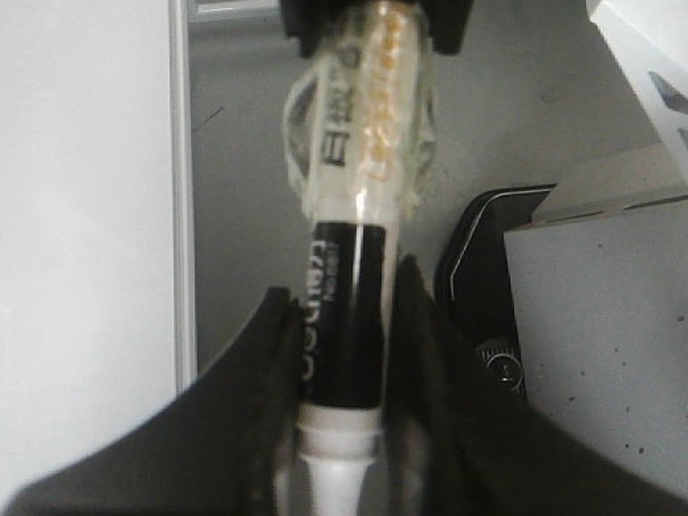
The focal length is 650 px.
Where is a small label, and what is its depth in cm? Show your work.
Location: (344, 334)
Opposite edges: (341, 406), (349, 224)
Apparent span = √((349 - 341)² + (406 - 224)²) = 182 px
Actual span ≈ 2.9 cm
Depth = focal length × actual span / apparent span = 650 × 2.9 / 182 = 10.4 cm
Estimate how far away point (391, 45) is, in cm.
11.1
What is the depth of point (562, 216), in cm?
88.3
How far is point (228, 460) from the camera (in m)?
0.064
